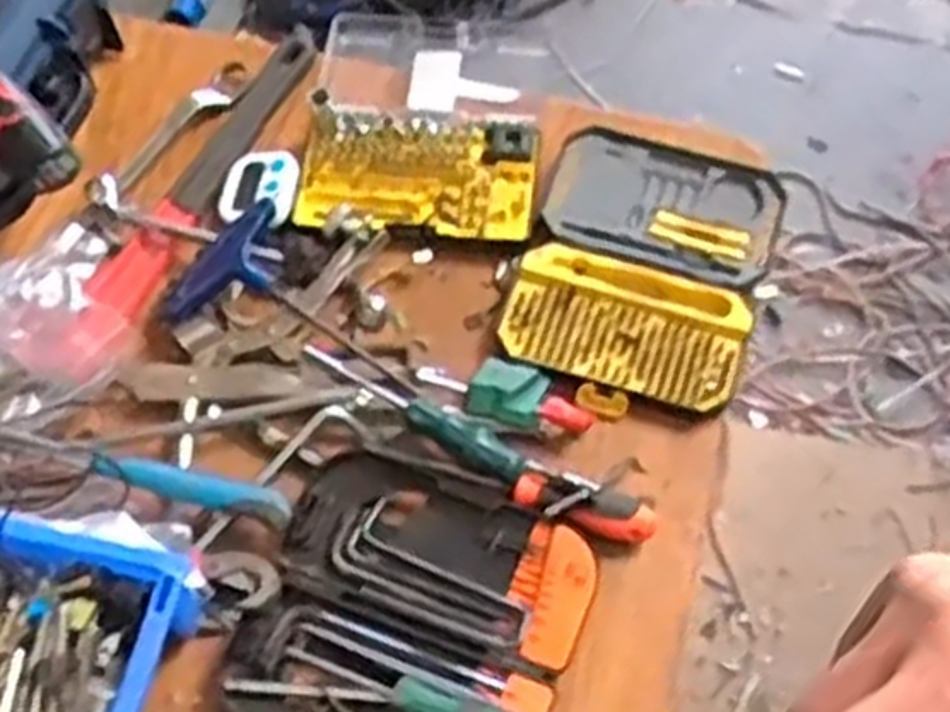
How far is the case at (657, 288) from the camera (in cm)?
96.6
